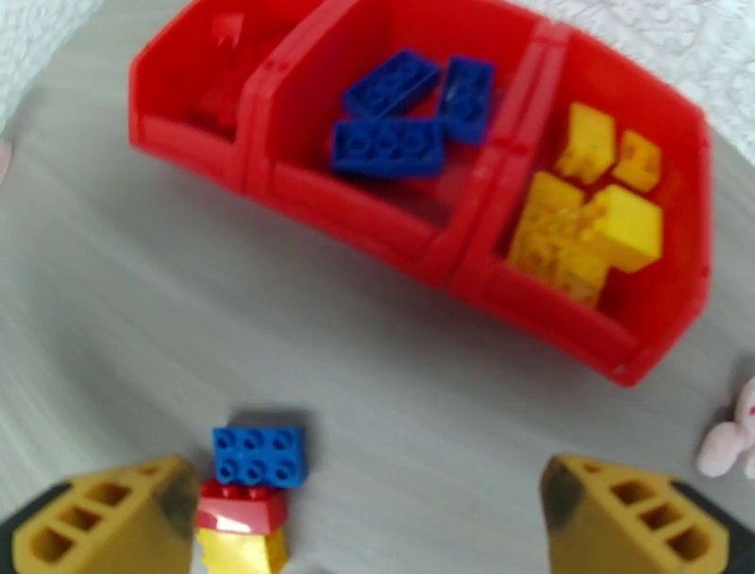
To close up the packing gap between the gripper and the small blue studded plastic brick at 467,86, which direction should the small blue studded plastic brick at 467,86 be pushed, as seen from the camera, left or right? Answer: left
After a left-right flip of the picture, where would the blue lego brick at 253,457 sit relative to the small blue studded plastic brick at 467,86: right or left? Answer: right
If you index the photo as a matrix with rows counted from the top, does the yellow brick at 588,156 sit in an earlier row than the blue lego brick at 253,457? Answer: yes
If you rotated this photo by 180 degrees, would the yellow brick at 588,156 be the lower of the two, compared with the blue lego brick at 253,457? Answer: yes
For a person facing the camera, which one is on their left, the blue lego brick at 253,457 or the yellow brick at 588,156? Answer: the yellow brick
